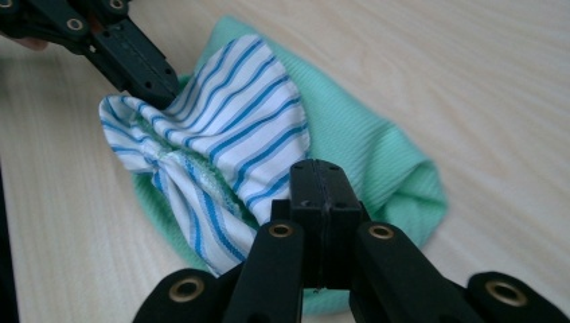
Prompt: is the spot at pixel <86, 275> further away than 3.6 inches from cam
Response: yes

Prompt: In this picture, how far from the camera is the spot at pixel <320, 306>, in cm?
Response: 9.9 centimetres

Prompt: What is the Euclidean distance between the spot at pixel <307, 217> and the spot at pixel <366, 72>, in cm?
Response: 15.5 centimetres

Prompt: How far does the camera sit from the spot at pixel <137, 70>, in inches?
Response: 5.4 inches

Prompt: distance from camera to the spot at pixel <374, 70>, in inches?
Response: 7.8 inches

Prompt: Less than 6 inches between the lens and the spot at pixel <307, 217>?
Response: yes

